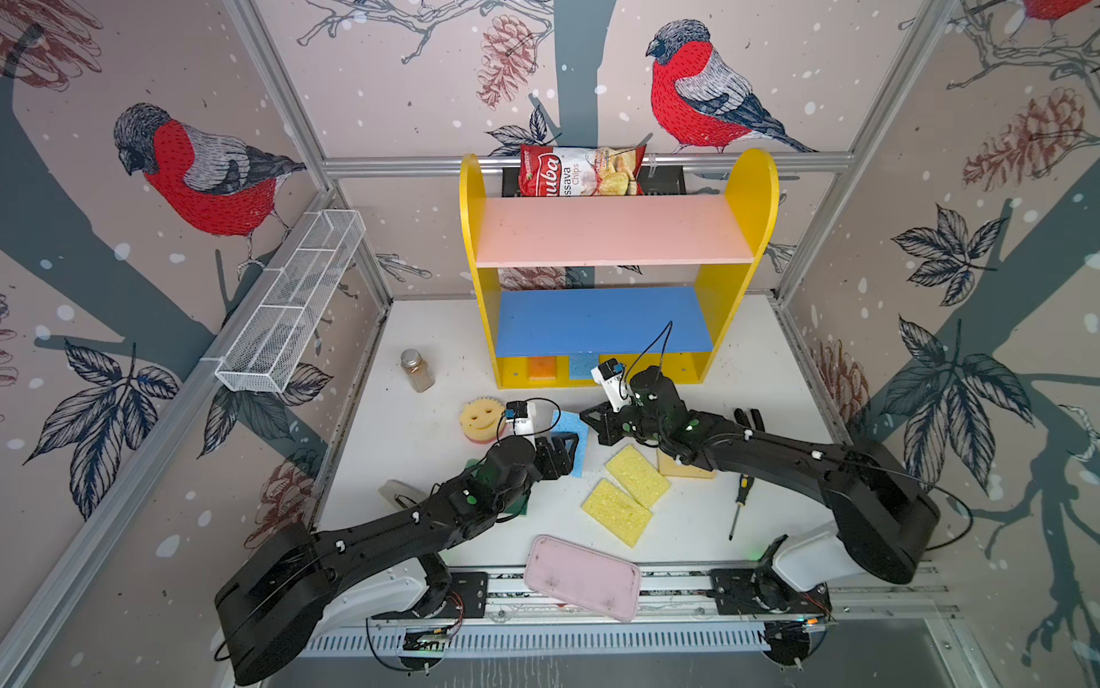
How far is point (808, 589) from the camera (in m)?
0.613
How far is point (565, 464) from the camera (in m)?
0.723
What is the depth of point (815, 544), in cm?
56.0
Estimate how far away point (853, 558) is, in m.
0.474
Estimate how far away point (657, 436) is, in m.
0.697
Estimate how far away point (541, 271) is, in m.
1.219
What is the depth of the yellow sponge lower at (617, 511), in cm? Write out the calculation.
Real span ~ 12.9 cm
Endpoints: (590, 490), (644, 532)
Span in pixels = sqrt((644 - 590)**2 + (532 - 490)**2) = 68 px
Focal length ~ 420 px
Depth = focal length * real span / span in pixels = 420 * 12.9 / 68 = 79.7 cm
